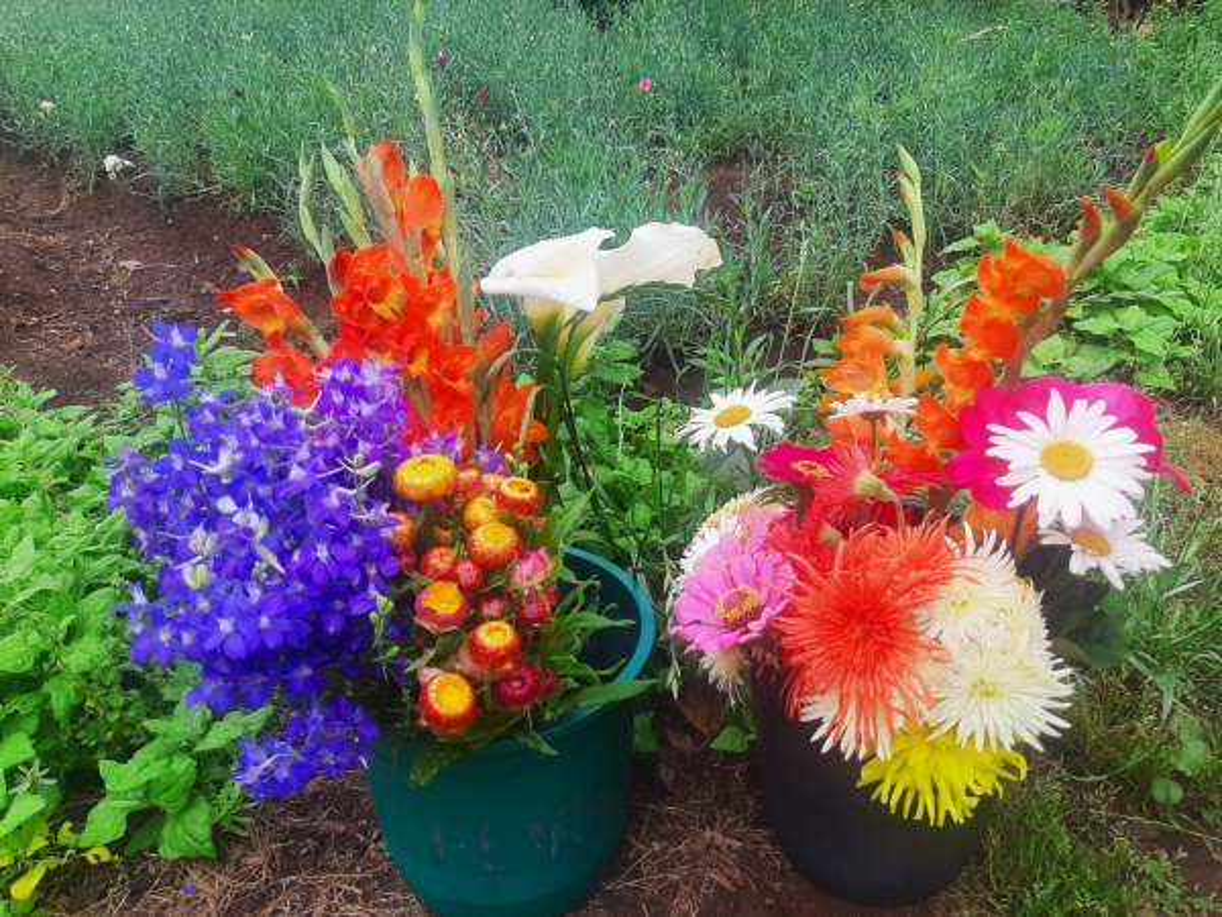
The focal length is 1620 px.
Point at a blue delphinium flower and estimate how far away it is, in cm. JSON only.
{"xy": [267, 551], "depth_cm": 137.0}
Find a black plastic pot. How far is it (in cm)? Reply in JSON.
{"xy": [850, 818], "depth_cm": 163.1}
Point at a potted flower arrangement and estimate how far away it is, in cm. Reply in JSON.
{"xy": [927, 555], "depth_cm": 141.4}
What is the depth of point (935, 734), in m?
1.452
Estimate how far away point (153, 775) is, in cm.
183.1
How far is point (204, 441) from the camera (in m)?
1.462
